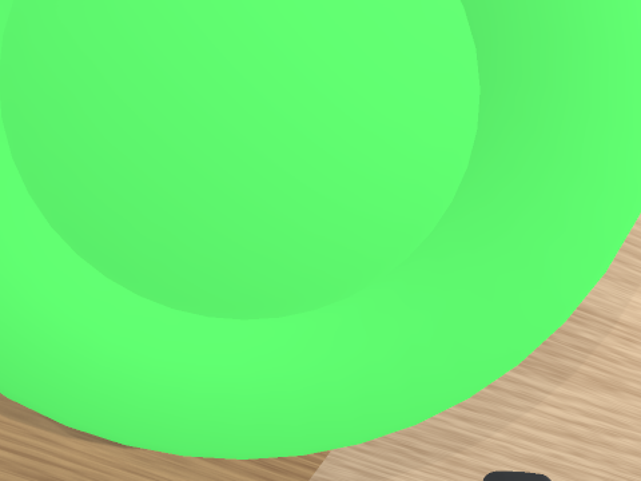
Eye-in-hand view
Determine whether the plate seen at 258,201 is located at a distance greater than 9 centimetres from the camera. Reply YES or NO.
YES
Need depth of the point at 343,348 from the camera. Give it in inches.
Approx. 8.7 inches
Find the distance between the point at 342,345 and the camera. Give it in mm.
Approx. 222 millimetres
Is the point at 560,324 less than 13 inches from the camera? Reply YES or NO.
YES
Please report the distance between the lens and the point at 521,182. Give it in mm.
Approx. 198 millimetres
